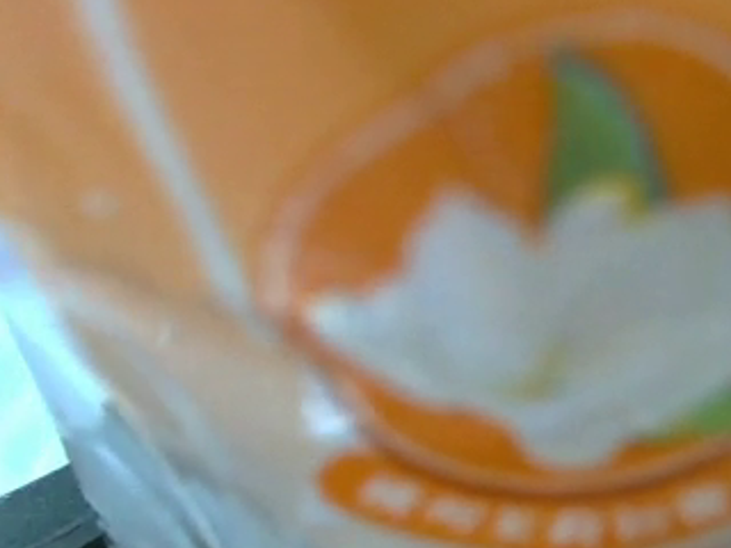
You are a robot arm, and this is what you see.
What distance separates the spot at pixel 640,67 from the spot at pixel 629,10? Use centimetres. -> 0.3
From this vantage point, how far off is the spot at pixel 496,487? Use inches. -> 2.0
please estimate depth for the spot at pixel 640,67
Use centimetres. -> 4.1
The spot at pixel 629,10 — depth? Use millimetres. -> 40
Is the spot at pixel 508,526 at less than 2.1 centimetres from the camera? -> No.
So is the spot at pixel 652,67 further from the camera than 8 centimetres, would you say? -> No.
